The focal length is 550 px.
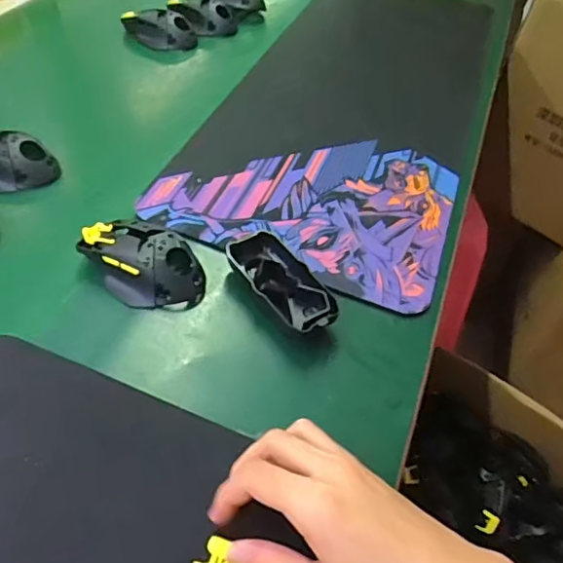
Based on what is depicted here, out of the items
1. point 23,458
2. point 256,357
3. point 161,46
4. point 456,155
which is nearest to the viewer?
point 23,458

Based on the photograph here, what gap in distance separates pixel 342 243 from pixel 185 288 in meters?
0.165

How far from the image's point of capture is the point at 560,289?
108.2 centimetres

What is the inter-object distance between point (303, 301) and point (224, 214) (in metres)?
0.132

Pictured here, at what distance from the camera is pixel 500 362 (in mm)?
1296

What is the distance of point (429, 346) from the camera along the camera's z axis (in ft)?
1.557

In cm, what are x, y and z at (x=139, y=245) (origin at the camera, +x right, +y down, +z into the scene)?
(-12.0, -3.0, 46.1)

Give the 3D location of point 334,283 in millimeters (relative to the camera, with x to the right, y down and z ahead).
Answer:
(49, 2, 503)

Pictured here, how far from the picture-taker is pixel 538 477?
2.856ft

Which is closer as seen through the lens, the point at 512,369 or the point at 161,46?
the point at 161,46

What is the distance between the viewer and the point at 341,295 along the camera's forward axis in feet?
1.613

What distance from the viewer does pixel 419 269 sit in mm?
527

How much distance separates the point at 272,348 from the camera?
459 millimetres

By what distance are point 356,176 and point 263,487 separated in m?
0.389

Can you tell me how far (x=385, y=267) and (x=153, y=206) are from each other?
0.235m

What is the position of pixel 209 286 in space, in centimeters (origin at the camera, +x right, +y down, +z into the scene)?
(-6.3, 0.5, 48.4)

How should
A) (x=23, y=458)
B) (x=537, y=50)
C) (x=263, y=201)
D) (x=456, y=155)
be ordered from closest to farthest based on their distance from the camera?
1. (x=23, y=458)
2. (x=263, y=201)
3. (x=456, y=155)
4. (x=537, y=50)

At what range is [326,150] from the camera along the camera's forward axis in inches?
24.96

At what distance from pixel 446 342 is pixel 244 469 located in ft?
2.900

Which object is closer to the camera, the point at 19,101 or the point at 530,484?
the point at 19,101

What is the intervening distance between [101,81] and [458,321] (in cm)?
78.9

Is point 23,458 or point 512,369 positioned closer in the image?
point 23,458

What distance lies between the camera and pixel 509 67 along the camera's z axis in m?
0.961
